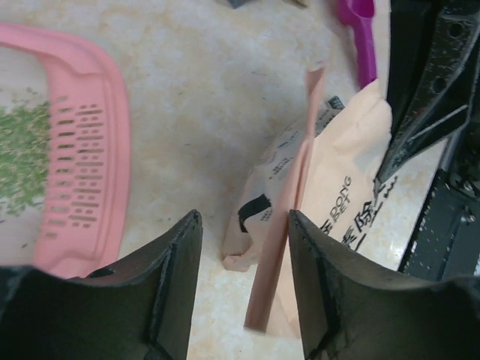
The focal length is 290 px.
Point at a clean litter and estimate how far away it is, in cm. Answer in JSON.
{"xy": [22, 157], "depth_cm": 33.6}
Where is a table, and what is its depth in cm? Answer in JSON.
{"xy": [202, 97], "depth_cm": 40.9}
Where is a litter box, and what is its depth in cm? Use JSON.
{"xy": [90, 150], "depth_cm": 28.1}
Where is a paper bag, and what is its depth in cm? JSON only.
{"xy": [337, 172], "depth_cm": 19.1}
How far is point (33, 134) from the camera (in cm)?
34.2
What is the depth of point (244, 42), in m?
0.437
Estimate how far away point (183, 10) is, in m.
0.423
